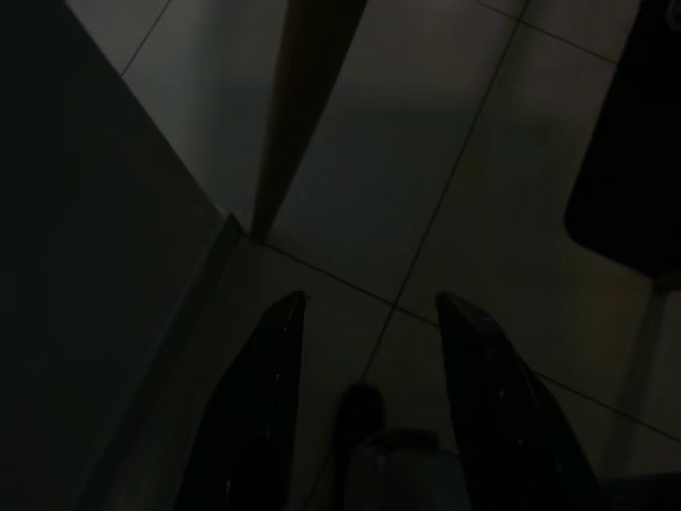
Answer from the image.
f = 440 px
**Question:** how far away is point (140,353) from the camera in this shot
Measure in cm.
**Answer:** Close to 53.0 centimeters.

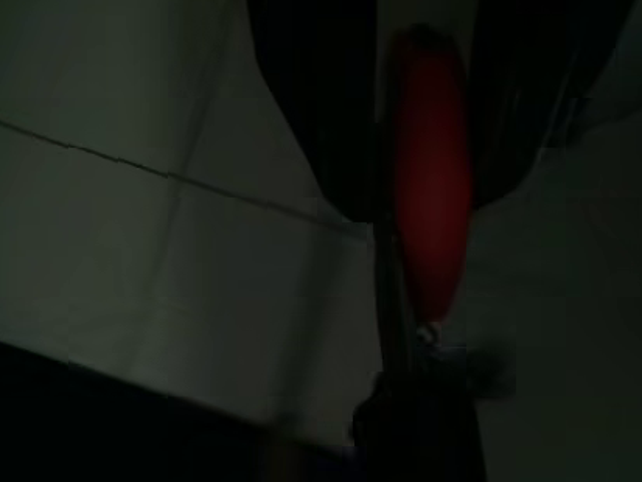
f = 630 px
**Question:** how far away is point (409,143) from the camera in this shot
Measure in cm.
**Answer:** Close to 8.4 centimeters.

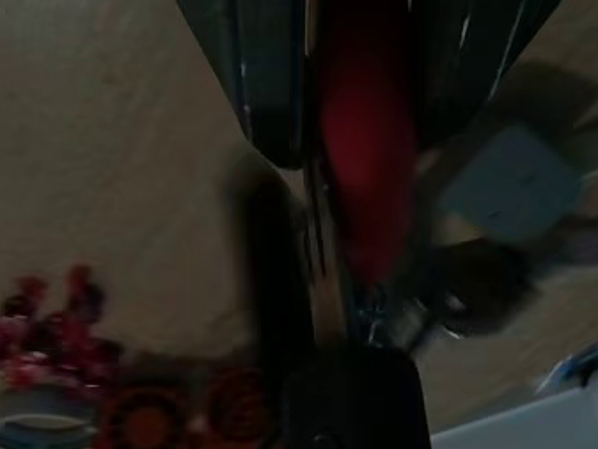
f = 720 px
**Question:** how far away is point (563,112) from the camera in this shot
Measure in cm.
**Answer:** Close to 30.2 centimeters.

